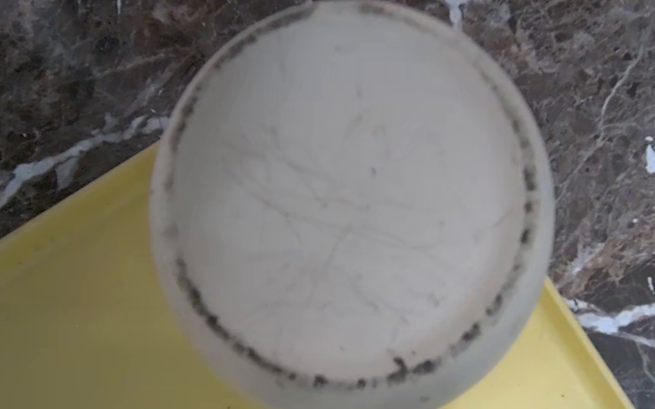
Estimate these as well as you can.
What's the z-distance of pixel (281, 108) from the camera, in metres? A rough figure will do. 0.08
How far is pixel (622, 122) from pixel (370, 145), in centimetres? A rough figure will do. 15
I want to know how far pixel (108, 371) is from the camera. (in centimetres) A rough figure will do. 17
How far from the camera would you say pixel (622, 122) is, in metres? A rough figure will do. 0.17
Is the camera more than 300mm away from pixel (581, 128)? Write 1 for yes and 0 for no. 0
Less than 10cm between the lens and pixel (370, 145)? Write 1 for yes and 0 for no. 1
